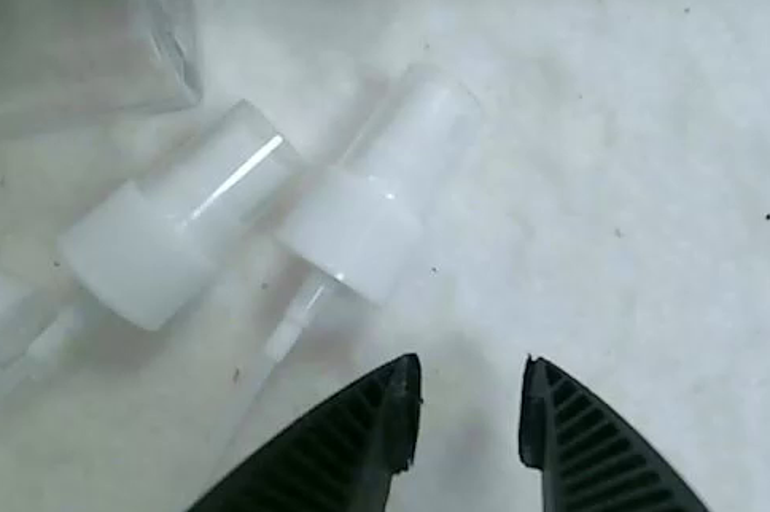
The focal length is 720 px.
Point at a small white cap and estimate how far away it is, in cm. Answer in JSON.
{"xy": [145, 253], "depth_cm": 12.6}
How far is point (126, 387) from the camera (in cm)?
14.4
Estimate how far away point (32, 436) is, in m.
0.143
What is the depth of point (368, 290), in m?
0.126
